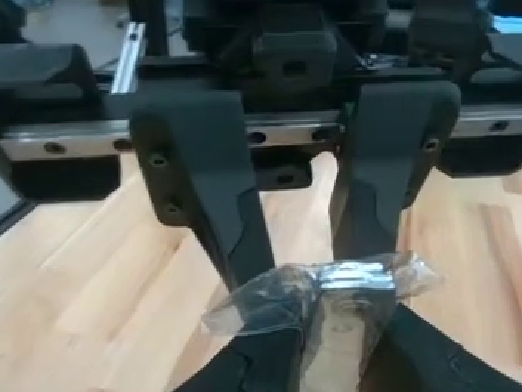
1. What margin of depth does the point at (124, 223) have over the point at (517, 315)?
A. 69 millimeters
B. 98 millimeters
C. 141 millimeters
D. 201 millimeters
B.
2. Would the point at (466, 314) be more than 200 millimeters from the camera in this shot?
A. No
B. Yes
B.
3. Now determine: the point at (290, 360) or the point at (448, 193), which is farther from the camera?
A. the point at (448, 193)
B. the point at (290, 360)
A.
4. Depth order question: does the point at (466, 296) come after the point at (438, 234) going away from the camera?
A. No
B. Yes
A.
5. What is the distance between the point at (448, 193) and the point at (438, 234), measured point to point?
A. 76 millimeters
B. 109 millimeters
A.
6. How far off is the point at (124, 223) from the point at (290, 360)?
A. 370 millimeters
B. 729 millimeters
A.
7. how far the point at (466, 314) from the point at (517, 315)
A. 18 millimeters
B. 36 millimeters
B.
